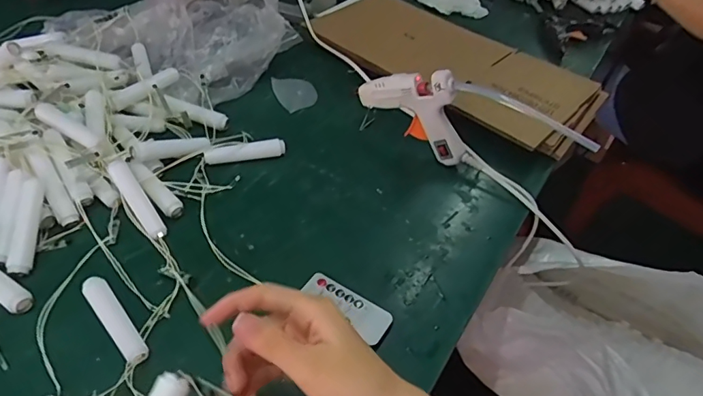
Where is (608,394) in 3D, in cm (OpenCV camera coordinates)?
(33.0, 25.2, 63.2)

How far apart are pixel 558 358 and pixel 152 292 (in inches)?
20.99

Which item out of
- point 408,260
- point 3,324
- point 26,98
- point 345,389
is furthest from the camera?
point 26,98

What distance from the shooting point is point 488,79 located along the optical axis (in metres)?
0.72

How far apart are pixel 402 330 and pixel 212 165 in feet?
0.92

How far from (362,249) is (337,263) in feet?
0.11

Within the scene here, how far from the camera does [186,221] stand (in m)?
0.49

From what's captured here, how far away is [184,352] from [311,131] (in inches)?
12.90

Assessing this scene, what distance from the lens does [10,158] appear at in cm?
46.9

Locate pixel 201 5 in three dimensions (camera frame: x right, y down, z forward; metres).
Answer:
(-0.204, -0.260, 0.681)

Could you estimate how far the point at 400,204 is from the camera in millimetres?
541

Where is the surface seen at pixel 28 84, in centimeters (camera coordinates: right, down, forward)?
(-37.3, -13.0, 57.4)

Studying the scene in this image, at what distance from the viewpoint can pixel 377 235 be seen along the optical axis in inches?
20.10

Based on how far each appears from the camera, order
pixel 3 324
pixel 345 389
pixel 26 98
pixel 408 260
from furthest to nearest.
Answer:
pixel 26 98 → pixel 408 260 → pixel 3 324 → pixel 345 389

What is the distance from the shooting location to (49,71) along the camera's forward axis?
0.58 metres

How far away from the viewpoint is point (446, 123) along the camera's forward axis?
1.892ft

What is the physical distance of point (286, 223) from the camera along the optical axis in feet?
1.68

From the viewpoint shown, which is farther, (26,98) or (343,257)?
(26,98)

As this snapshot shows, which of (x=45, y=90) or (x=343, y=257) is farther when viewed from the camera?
(x=45, y=90)

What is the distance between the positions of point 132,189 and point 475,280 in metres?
0.35

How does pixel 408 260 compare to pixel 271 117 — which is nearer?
pixel 408 260

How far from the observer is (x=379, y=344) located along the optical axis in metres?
0.42

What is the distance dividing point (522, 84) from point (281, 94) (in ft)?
1.10
